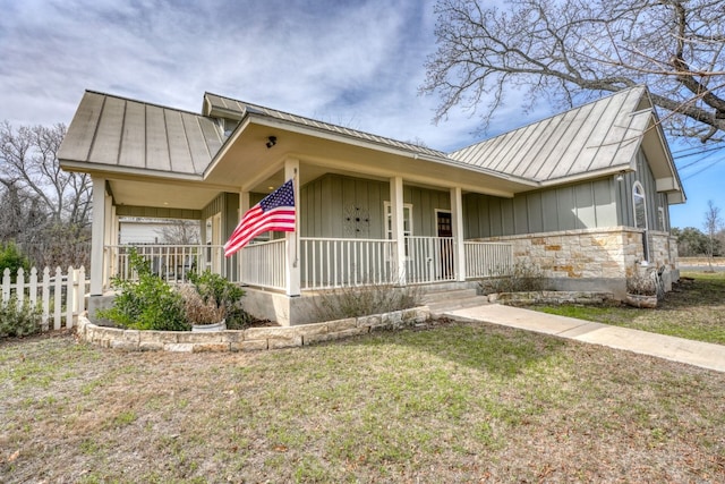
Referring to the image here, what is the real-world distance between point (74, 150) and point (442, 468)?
753 centimetres

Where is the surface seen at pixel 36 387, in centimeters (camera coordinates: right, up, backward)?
(-325, -145, -332)

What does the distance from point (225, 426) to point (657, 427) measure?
3.25 m

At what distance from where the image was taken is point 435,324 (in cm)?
564

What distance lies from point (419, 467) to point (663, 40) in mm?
5855

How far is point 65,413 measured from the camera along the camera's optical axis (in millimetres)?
2754

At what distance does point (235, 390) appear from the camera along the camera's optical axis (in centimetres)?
317

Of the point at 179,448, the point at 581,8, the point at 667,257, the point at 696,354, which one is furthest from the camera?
the point at 667,257

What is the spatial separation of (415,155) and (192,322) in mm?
4702

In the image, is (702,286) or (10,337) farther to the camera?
(702,286)

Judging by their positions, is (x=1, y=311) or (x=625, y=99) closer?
(x=1, y=311)

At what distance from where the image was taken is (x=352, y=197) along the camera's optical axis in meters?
8.36

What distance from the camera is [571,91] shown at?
45.2 feet

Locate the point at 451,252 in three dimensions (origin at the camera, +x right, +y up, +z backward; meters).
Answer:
(2.45, -0.28, -9.16)

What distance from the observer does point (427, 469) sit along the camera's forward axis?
2.03 metres

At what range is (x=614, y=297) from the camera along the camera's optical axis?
25.8 ft

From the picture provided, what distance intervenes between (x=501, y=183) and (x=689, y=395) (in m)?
6.34

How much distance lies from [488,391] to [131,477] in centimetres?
277

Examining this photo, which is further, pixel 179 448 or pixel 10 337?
pixel 10 337

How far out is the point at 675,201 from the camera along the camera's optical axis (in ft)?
44.3

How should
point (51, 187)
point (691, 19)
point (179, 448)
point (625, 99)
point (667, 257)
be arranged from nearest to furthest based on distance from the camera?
1. point (179, 448)
2. point (691, 19)
3. point (625, 99)
4. point (667, 257)
5. point (51, 187)

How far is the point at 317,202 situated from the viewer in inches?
325

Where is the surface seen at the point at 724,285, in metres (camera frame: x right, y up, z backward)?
(12.34, -1.47, -11.32)
